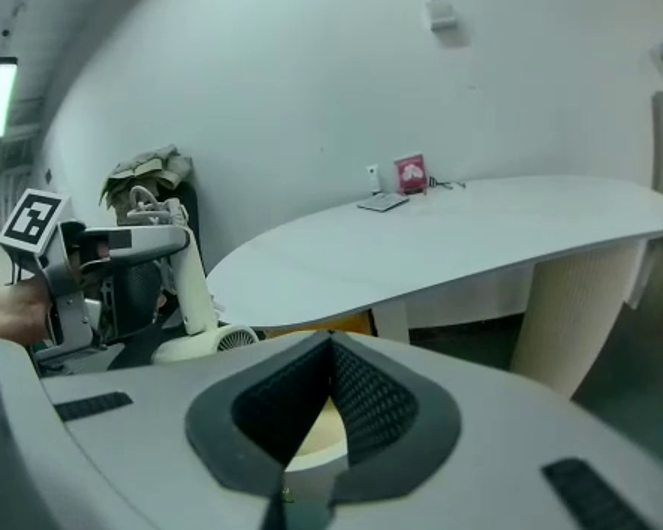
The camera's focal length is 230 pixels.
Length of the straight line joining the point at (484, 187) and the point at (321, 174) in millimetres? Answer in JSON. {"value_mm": 556}
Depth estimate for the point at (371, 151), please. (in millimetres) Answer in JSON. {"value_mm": 705}
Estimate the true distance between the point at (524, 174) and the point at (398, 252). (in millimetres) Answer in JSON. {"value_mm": 630}
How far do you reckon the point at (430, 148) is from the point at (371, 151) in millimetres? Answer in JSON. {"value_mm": 199}
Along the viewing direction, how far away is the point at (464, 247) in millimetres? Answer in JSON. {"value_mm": 357}
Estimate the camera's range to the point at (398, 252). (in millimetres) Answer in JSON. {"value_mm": 410}
